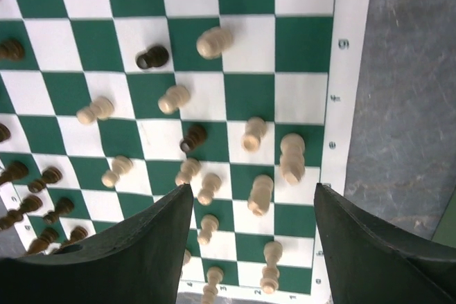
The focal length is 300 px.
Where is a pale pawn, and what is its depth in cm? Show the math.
Position in the image: (99, 110)
Opposite edges: (80, 122), (111, 102)
Size in the image = √((111 − 80)² + (122 − 102)²) = 37 px
Real size ≈ 2.8 cm
Distance = focal length × real size ÷ size in the image = 300 × 2.8 ÷ 37 = 22.7 cm
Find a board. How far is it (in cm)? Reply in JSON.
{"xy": [281, 79], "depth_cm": 21.1}
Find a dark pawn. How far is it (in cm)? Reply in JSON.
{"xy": [32, 203], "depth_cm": 28.9}
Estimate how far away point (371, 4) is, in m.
0.184
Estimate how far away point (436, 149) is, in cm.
22.0
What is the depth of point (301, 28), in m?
0.194
